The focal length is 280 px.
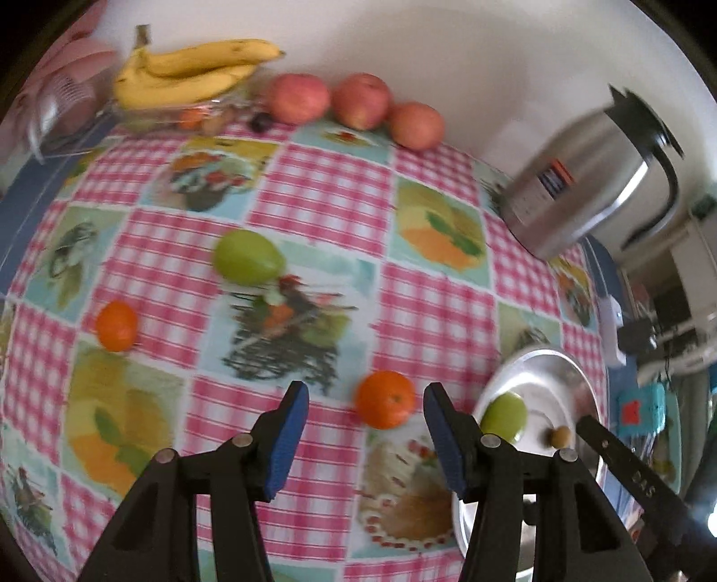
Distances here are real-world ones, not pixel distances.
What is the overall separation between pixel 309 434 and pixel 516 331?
22.1 cm

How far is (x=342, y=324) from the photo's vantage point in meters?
0.202

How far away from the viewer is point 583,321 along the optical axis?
30.4 centimetres

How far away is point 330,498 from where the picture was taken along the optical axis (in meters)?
0.156

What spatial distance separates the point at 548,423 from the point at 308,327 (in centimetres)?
26.3

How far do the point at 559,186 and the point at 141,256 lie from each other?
41.8 centimetres

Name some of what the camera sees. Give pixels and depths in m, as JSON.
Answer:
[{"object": "green fruit", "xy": [249, 258], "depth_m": 0.166}, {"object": "checked tablecloth", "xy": [323, 188], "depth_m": 0.238}, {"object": "orange", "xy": [386, 399], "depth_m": 0.160}, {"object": "steel bowl", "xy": [578, 381], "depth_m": 0.229}]

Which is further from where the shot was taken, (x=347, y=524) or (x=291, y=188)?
(x=291, y=188)

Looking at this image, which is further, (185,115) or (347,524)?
(185,115)

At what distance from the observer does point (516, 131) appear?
29.9 cm

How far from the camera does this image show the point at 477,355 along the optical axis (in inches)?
8.97

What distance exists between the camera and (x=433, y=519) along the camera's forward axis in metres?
0.167

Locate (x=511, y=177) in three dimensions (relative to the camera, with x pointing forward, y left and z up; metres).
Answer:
(0.376, -0.253, 0.234)

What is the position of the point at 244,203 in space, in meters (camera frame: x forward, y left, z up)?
(0.211, 0.104, 0.097)

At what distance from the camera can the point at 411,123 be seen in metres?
0.268

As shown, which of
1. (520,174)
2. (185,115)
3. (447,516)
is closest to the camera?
(447,516)

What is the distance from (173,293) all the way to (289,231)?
4.20 inches

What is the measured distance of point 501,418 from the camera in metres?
0.181
